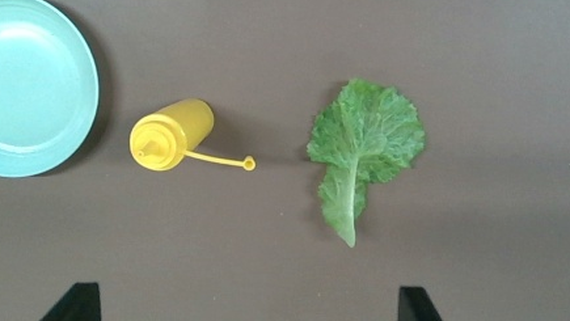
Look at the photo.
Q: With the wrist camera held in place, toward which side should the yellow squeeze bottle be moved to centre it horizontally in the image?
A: right
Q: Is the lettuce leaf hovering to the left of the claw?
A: no
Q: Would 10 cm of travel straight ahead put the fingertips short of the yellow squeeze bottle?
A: yes
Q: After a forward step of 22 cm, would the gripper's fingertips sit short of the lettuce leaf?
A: yes
